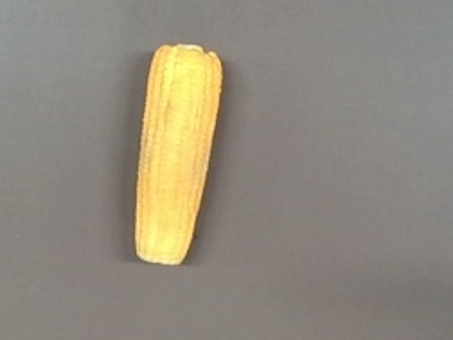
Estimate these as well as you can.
For a 2.8 centimeters opening, is the corn seen at (182, 99) narrow enough?
A. No
B. Yes
A
how long is the thing, the corn seen at (182, 99)
A. 58.8 centimeters
B. 37.5 centimeters
C. 15.2 centimeters
D. 23.9 centimeters
C
Estimate the camera's range to the corn seen at (182, 99).
A. 28.8 centimeters
B. 47.0 centimeters
C. 76.9 centimeters
D. 17.6 centimeters
B
